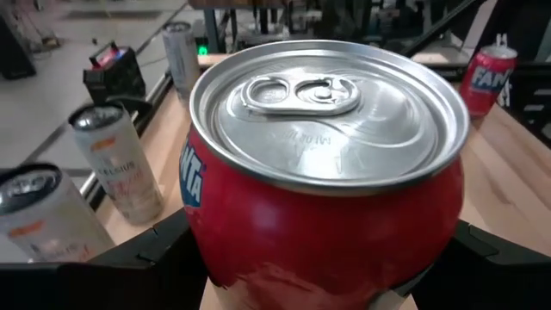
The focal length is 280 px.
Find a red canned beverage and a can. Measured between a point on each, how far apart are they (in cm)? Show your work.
Red canned beverage: at (492, 65), depth: about 48.4 cm
Can: at (322, 175), depth: about 5.4 cm
Gap in the image plane: about 40.5 cm
Depth gap = 48.4 - 5.4 = 43.0 cm
Total distance = sqrt(gap in the image plane^2 + depth gap^2) = sqrt(40.5^2 + 43.0^2) = 59.1 cm
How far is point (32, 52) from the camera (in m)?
3.082
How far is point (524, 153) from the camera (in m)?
0.470
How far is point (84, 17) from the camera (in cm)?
404.4
